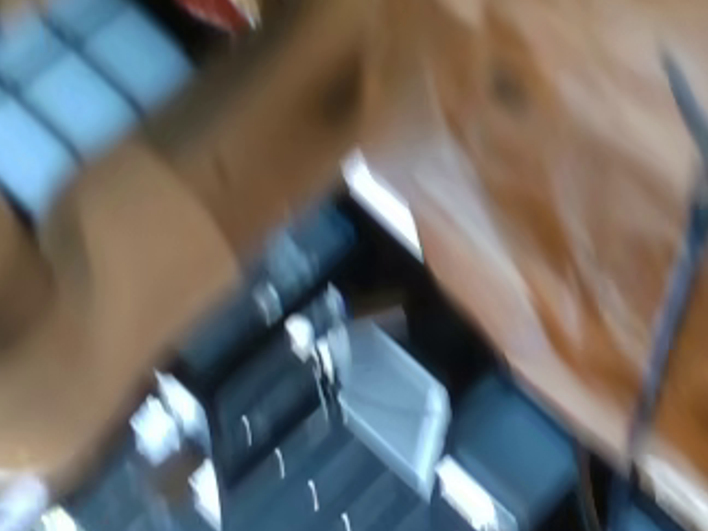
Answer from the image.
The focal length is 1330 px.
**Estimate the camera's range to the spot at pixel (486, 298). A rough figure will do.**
69 cm

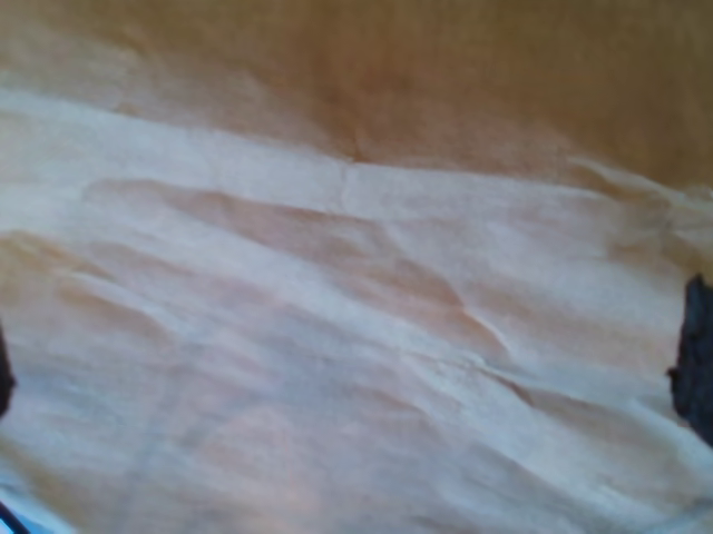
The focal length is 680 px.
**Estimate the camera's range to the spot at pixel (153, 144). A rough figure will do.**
20 cm

